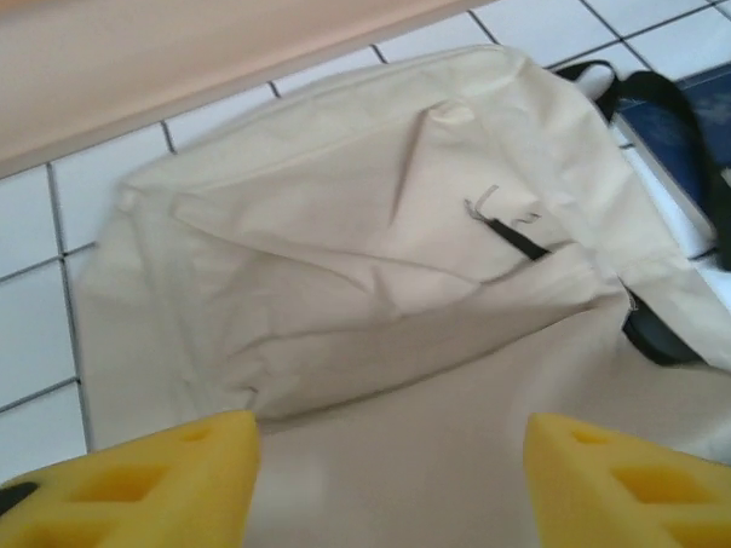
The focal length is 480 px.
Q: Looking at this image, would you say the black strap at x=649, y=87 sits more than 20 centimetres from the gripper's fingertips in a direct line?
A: yes
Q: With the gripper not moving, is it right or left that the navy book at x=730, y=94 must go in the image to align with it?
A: left
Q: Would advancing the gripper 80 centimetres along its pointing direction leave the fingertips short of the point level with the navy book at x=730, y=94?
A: no
